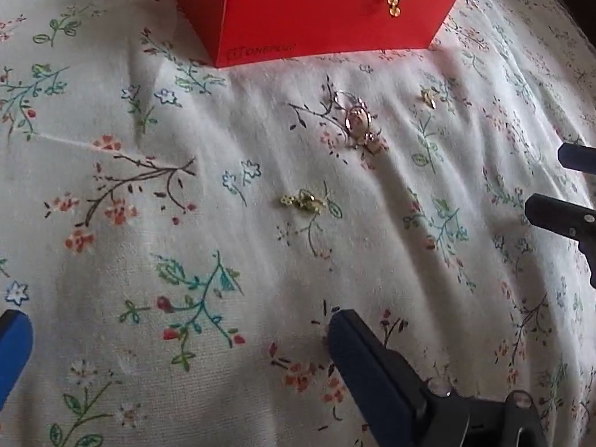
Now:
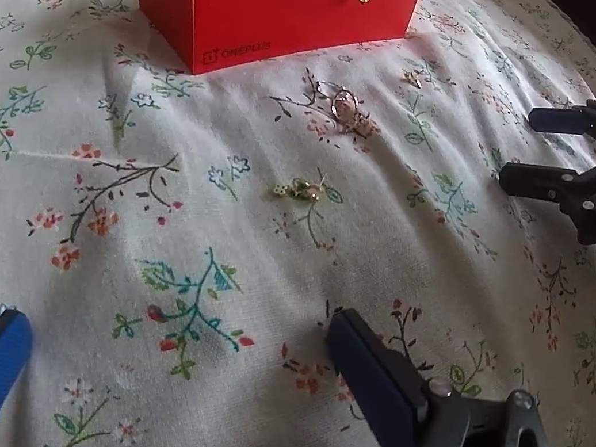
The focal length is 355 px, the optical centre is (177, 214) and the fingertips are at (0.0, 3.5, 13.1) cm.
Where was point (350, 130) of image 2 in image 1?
[360, 146]
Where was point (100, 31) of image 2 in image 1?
[127, 12]
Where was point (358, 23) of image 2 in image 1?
[384, 32]
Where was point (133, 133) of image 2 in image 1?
[154, 131]
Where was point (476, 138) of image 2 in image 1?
[481, 163]
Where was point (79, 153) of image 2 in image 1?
[100, 144]
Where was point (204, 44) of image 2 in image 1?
[231, 42]
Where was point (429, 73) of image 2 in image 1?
[446, 91]
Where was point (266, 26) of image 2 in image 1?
[293, 28]
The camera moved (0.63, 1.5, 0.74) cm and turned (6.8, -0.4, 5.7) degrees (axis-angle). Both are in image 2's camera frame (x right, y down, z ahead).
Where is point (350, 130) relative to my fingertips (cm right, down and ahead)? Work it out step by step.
In image 1: (360, 146)
Lens distortion: noticeable, but triangulation still works here
Corrected for the turn = (360, 146) rotated by (-6.8, 0.4, -5.7) degrees = (354, 171)
Parallax in y = 171 − 130 = 41 px
Pixels from centre = 171 − 214 = -43 px
Depth = (focal length × move down − pixels from centre × move ahead) ÷ parallax = (355 × 1.5 − (-43) × 0.74) ÷ 41 = (532.5 − (-31.82)) ÷ 41 = 564.32 ÷ 41 = 13.8 cm
Right of the camera ≈ 7.5 cm
Down from the camera ≈ -3.6 cm
From the fingertips = (right, down, depth) − fingertips = (7.5, -3.6, 13.8) − (0.0, 3.5, 13.1) = (7.5, -7.1, 0.7) cm
If I closed now, would that point be between the fingertips? no
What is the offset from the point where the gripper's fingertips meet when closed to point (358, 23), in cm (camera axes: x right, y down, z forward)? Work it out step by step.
In image 1: (384, 32)
Lens distortion: too large to triangulate
Depth ≈ 17.6 cm
Right of the camera ≈ 11.3 cm
Down from the camera ≈ -11.8 cm
From the fingertips = (right, down, depth) − fingertips = (11.3, -11.8, 17.6) − (0.0, 3.5, 13.1) = (11.3, -15.3, 4.5) cm
If I closed now, would that point be between the fingertips? no
